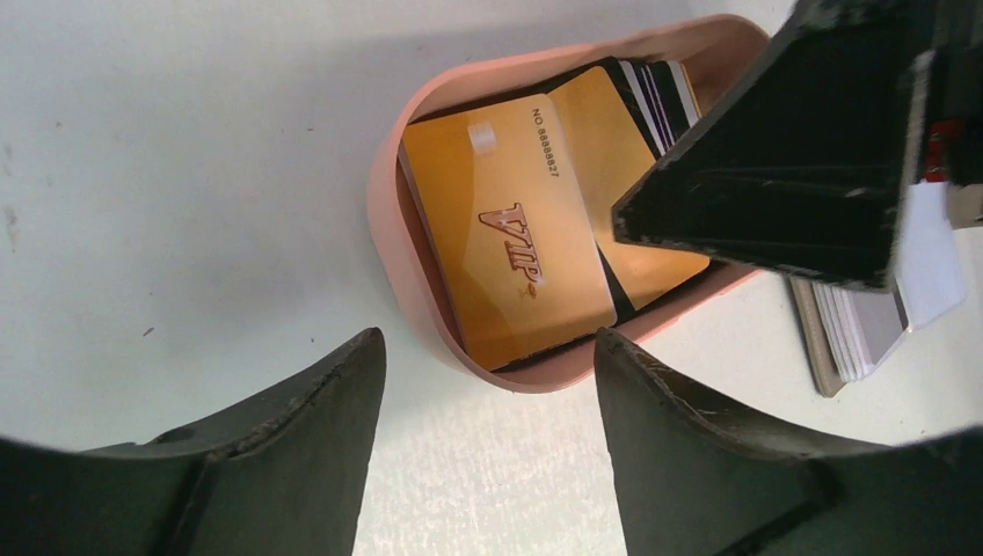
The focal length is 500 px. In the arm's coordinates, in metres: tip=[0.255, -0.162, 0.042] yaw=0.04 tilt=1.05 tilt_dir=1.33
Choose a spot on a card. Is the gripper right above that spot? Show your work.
Card: at (500, 199)
Spot straight below the gripper: (461, 338)
Gap right in the image ≈ 0.010 m
Gap up in the image ≈ 0.047 m
Image right, in the arm's axes = (cos(yaw), sin(yaw)) = (cos(0.04), sin(0.04)) = (0.999, 0.040)
Image up, in the arm's axes = (-sin(yaw), cos(yaw)) = (-0.040, 0.999)
Move = gap right * image right + gap up * image up = 0.010 * (0.999, 0.040) + 0.047 * (-0.040, 0.999) = (0.008, 0.047) m
Target = tip + move = (0.255, -0.162) + (0.008, 0.047) = (0.263, -0.115) m
Distance to move = sqrt(0.008^2 + 0.047^2) = 0.048 m
Lined up (within 0.02 m)? 0.048 >= 0.02, so no
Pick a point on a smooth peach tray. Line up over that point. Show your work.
Smooth peach tray: at (714, 43)
Spot straight below the gripper: (461, 338)
Gap right in the image ≈ 0.107 m
Gap up in the image ≈ 0.123 m
Image right, in the arm's axes = (cos(yaw), sin(yaw)) = (cos(0.04), sin(0.04)) = (0.999, 0.040)
Image up, in the arm's axes = (-sin(yaw), cos(yaw)) = (-0.040, 0.999)
Move = gap right * image right + gap up * image up = 0.107 * (0.999, 0.040) + 0.123 * (-0.040, 0.999) = (0.102, 0.127) m
Target = tip + move = (0.255, -0.162) + (0.102, 0.127) = (0.357, -0.035) m
Distance to move = sqrt(0.102^2 + 0.127^2) = 0.163 m
Already lined up (within 0.02 m)? 0.163 >= 0.02, so no
